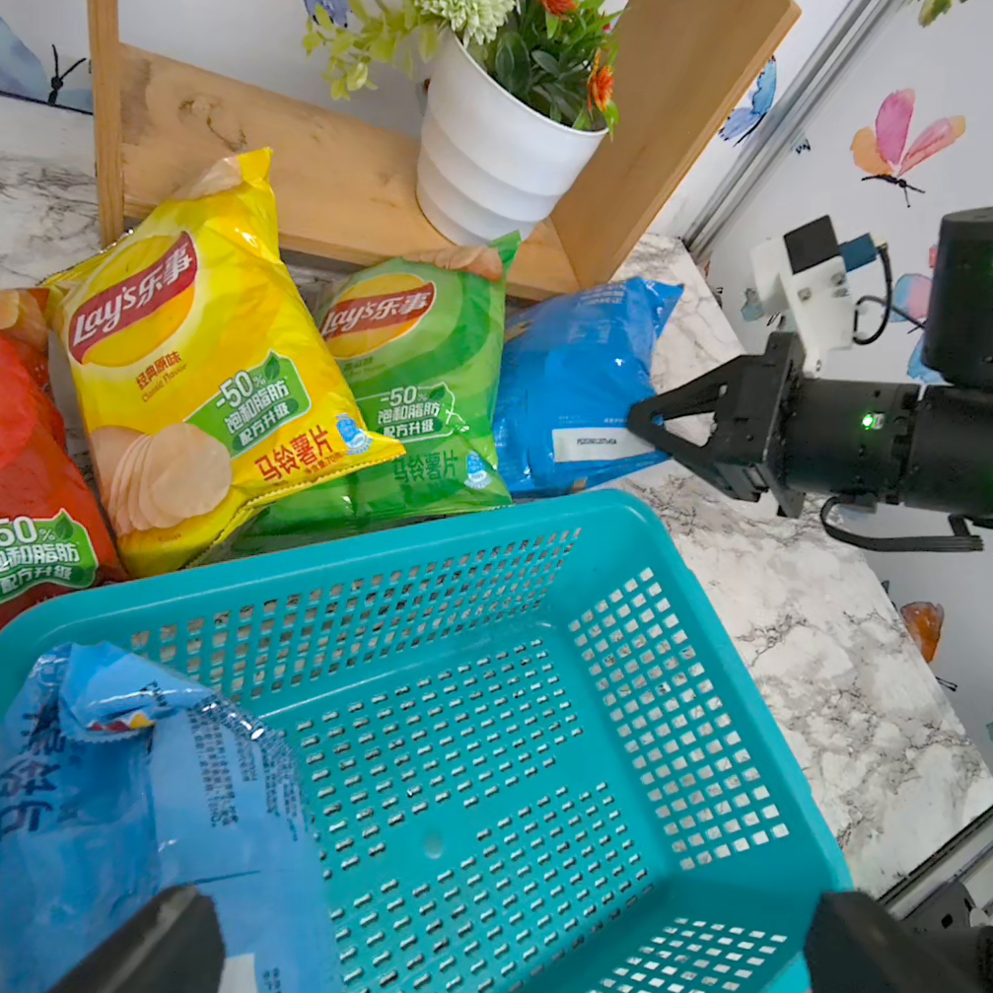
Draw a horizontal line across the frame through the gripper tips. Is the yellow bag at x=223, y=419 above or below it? The yellow bag at x=223, y=419 appears above the gripper tips in the frame.
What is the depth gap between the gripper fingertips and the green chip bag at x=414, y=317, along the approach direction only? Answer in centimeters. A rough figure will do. It's 36cm.
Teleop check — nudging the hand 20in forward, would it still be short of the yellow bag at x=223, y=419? no
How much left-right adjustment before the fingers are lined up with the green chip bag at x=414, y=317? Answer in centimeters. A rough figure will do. Approximately 6cm left.
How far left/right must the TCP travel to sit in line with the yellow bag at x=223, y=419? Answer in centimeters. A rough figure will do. Best guess: 14cm left.
